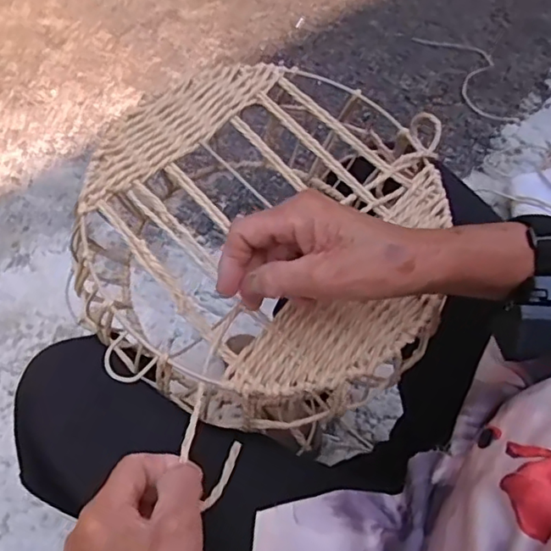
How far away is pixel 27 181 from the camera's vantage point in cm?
125.2

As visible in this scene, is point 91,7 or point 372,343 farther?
point 91,7

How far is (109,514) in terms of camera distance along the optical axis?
0.969 feet

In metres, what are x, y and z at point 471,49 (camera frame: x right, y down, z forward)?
(0.538, -0.619, 1.565)

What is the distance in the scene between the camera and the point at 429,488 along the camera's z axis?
0.363 metres

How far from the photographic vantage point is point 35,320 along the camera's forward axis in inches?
40.89

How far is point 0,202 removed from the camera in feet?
3.991

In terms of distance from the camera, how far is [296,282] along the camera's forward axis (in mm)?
331

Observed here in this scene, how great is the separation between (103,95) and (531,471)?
4.580 feet

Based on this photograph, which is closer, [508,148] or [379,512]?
[379,512]

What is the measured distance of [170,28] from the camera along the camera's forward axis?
5.222 ft

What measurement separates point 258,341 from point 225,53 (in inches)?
52.13

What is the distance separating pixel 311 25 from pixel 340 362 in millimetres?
1455

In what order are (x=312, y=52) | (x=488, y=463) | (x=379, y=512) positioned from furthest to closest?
(x=312, y=52)
(x=379, y=512)
(x=488, y=463)

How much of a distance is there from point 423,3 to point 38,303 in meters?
1.376

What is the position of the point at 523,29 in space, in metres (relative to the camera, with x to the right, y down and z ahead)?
(0.707, -0.702, 1.628)

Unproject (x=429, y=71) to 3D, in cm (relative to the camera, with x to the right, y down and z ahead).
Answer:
(39.7, -52.6, 147.3)

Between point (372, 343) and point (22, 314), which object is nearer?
point (372, 343)

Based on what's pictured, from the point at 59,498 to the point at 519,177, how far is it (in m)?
1.055

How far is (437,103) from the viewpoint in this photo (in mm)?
1394

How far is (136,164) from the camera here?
17.48 inches

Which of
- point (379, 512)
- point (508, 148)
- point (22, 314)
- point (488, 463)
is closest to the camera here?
point (488, 463)

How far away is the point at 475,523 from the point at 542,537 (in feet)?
0.118
